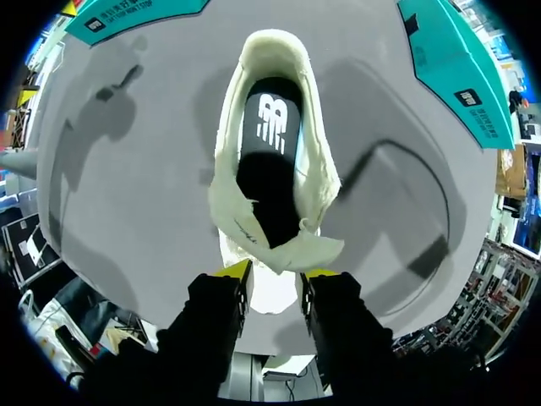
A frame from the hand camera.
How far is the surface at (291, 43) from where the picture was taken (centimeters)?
Roughly 9.0 cm
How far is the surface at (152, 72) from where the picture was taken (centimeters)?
Roughly 17.9 cm
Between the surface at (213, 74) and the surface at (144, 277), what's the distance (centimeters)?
Roughly 33.9 cm
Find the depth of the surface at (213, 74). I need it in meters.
Roughly 0.189 m
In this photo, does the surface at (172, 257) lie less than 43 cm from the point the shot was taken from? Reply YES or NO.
YES
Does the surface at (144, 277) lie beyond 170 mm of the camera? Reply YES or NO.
YES
